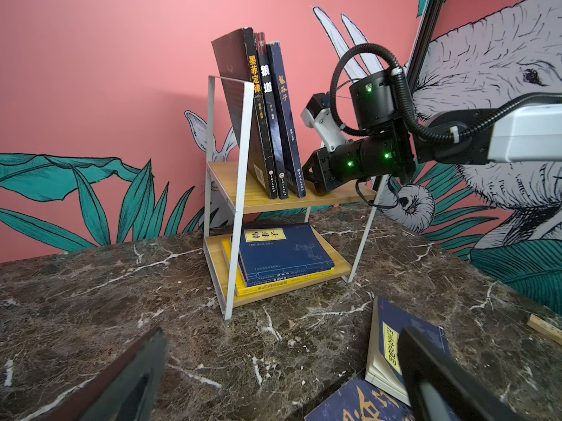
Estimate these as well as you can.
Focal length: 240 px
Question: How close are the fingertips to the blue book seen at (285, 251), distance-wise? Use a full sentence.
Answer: From the end effector fingertips to the blue book seen at (285, 251) it is 39.9 cm.

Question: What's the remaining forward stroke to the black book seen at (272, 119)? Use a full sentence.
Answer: The along-axis distance from the fingertips to the black book seen at (272, 119) works out to 26.9 cm.

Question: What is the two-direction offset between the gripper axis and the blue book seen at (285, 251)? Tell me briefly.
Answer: Move 1.7 cm to the right and 21.5 cm down.

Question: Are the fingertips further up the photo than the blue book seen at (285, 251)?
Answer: No.

